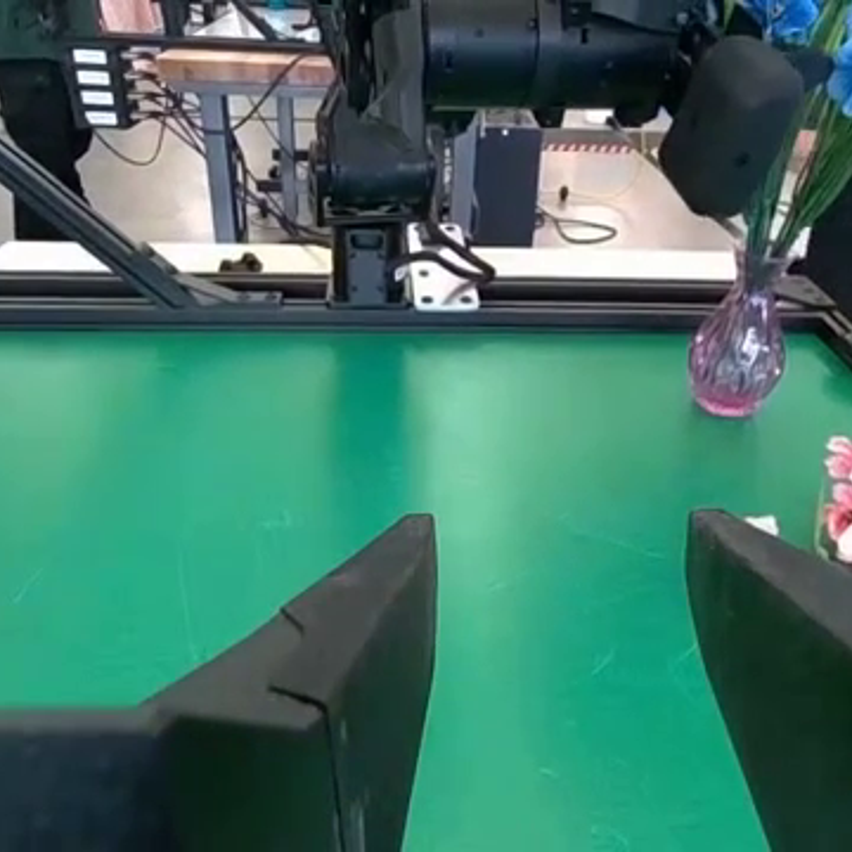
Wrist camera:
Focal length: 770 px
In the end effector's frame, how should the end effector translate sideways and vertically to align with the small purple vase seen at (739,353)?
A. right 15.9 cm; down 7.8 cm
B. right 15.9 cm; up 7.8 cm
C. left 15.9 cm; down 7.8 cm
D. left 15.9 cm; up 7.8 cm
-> A
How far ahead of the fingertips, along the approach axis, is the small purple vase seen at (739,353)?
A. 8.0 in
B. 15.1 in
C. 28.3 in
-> B
